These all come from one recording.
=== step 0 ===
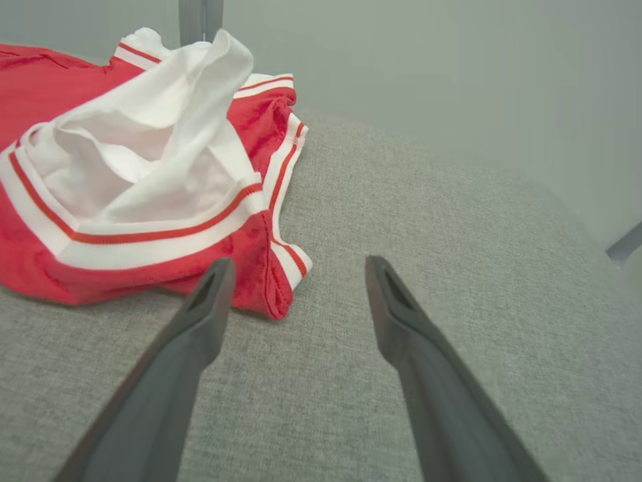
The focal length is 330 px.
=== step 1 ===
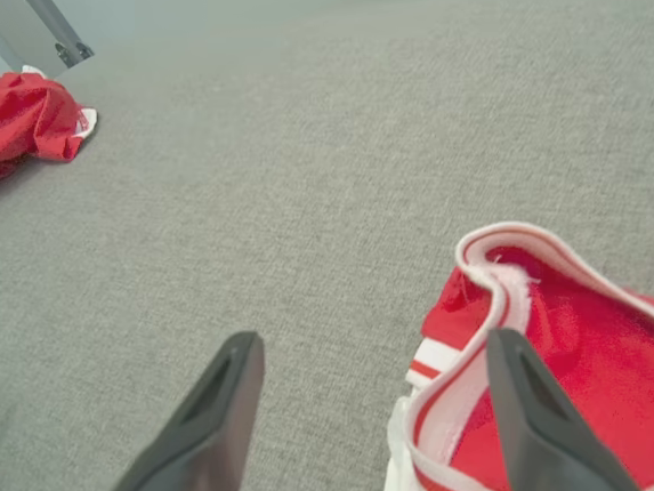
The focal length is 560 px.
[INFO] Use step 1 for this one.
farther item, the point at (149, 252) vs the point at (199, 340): The point at (149, 252).
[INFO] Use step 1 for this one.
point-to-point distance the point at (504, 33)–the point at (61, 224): 29.0 centimetres.
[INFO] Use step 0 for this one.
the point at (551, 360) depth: 19.0 centimetres.
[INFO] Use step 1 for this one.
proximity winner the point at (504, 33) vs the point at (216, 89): The point at (504, 33).
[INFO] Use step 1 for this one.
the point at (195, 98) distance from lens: 41.1 centimetres.
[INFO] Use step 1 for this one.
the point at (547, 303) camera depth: 18.8 centimetres.
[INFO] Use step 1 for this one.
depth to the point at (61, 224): 36.6 centimetres.
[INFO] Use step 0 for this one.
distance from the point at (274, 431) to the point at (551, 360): 15.8 centimetres.
